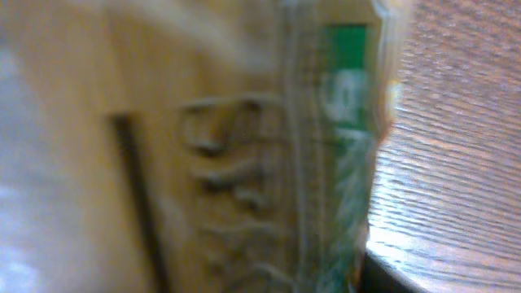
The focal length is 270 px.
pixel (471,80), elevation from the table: 0 inches.
